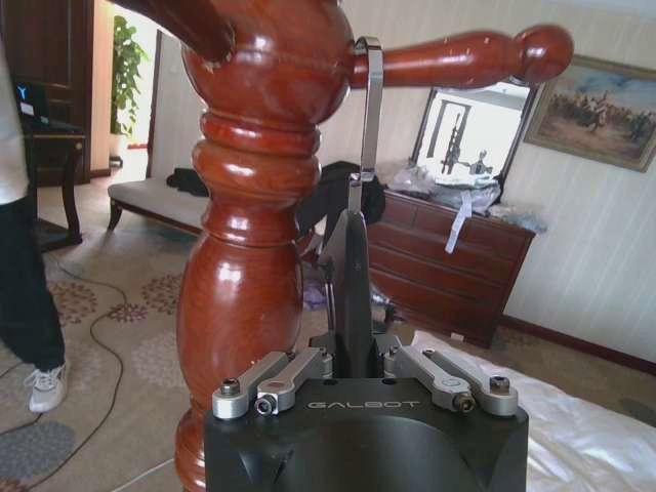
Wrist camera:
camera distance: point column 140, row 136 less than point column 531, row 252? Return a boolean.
False
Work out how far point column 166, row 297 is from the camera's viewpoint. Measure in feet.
8.4
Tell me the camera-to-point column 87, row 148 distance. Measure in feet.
14.0
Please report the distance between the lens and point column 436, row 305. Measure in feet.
9.6
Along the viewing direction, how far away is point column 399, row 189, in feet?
9.3
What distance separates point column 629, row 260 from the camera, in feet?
9.6
